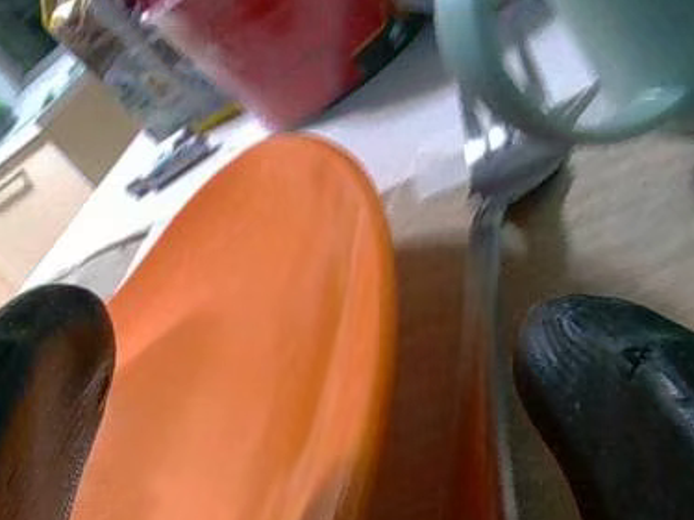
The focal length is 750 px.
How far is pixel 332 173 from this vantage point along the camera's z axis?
17.3cm

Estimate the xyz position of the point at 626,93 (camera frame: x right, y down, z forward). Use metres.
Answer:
(0.058, -0.035, 0.165)

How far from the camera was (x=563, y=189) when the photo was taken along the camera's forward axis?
0.18 metres

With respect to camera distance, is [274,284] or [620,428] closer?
[620,428]

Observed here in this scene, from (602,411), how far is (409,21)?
281 millimetres

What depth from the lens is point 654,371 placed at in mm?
75

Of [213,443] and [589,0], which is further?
[213,443]

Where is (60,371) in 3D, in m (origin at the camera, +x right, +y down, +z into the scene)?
(-0.031, 0.012, 0.078)

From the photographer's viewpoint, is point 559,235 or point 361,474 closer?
point 361,474

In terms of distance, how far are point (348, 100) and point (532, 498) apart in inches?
9.68

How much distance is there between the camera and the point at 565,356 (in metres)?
0.09

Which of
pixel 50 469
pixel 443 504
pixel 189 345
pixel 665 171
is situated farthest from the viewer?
pixel 189 345

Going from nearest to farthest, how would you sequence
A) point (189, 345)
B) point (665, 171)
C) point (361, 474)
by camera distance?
1. point (361, 474)
2. point (665, 171)
3. point (189, 345)

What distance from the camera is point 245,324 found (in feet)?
0.64

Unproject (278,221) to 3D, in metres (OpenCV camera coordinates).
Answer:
(-0.018, -0.010, 0.196)

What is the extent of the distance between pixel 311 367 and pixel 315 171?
0.170ft

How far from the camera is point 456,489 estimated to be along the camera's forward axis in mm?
126

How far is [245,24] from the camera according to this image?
1.056ft

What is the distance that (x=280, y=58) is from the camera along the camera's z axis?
331 mm

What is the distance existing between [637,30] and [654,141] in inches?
1.26

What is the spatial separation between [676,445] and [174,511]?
5.15 inches

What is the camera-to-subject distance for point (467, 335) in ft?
0.51

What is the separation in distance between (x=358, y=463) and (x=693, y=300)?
64 mm
